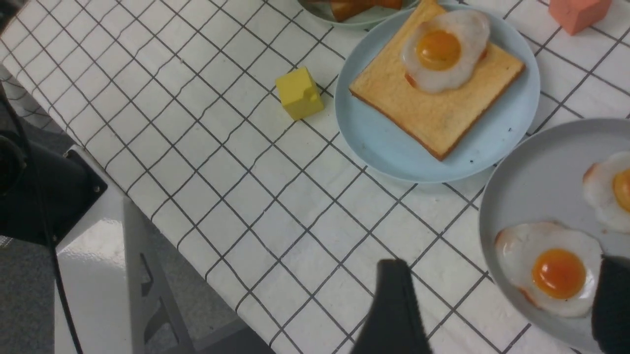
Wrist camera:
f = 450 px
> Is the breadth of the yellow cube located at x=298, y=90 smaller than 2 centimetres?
No
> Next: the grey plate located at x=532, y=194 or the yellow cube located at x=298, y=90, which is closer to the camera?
The grey plate
